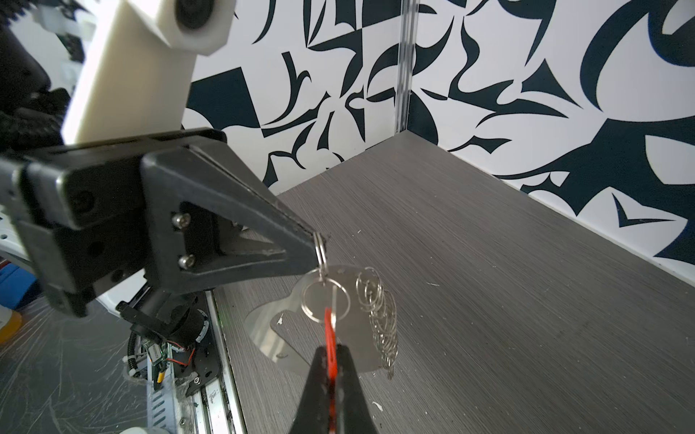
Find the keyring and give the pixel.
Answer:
(379,312)

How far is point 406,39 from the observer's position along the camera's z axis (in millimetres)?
691

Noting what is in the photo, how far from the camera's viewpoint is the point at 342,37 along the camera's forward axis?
2.024ft

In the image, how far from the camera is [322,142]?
0.76m

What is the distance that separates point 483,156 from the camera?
25.97 inches

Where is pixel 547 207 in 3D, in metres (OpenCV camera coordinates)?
(0.483, -0.025, 0.541)

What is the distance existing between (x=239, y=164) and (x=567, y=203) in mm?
699

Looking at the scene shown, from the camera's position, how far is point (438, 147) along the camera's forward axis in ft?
2.44

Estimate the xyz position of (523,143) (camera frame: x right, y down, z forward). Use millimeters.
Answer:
(444, -165, 561)

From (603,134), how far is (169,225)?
67.8cm

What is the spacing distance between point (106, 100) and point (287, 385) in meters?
0.41

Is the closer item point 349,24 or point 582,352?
point 582,352

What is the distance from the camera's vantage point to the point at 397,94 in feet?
2.61

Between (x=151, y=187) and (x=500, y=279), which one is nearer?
(x=151, y=187)

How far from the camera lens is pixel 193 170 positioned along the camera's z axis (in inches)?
4.11

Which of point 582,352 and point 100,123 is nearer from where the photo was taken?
point 100,123

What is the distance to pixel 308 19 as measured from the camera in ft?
1.83

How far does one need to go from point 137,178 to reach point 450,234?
54.6 centimetres
